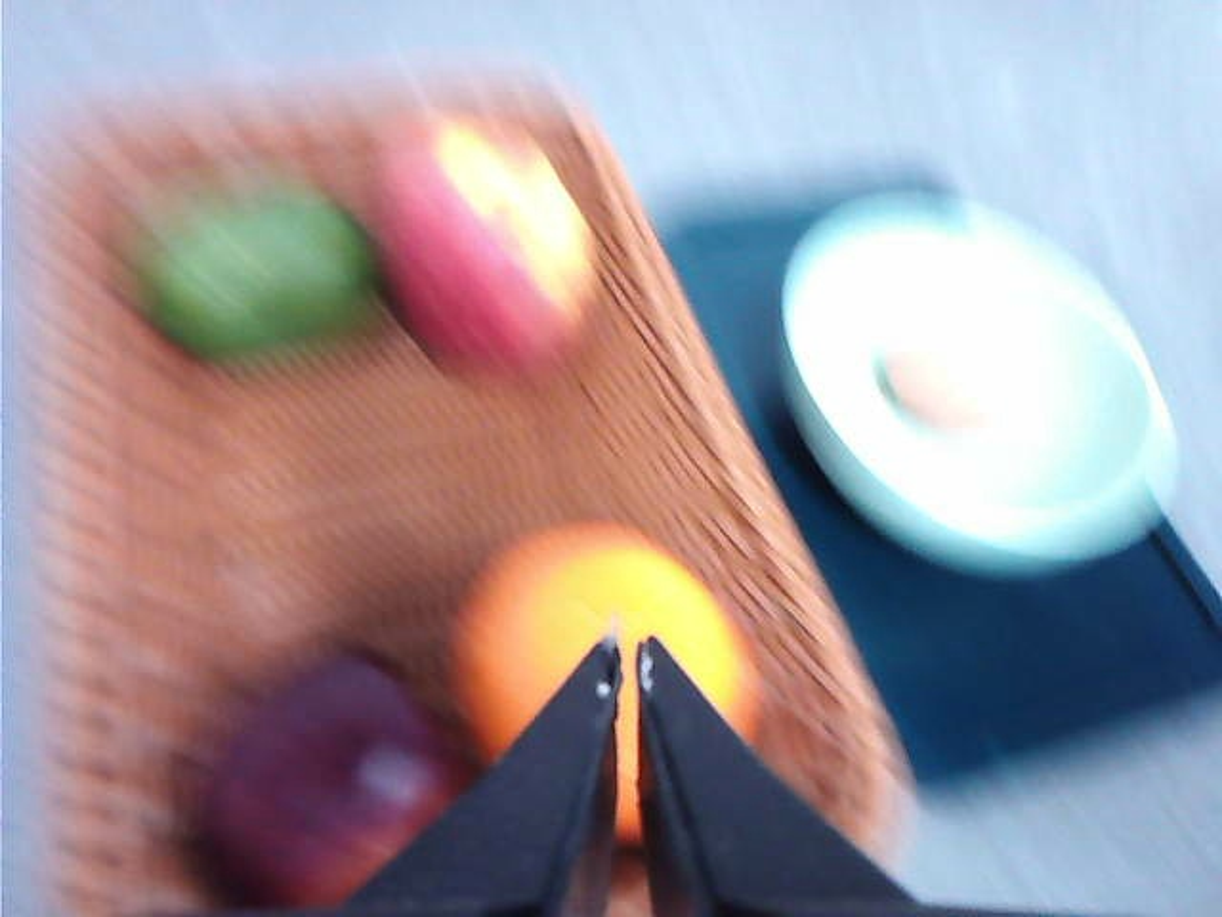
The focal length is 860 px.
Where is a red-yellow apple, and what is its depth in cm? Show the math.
Location: (485, 239)
Endpoints: (380, 243), (592, 243)
Size in pixels = 592 - 380 = 212 px
Physical size: about 7.6 cm
Distance = focal length * physical size / size in pixels = 860 * 7.6 / 212 = 30.8 cm
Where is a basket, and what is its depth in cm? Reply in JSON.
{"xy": [243, 520], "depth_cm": 29.1}
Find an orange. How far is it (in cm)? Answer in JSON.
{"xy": [575, 583], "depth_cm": 23.8}
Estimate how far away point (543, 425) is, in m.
0.334
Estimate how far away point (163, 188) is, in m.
0.316
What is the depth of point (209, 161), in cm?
31.9
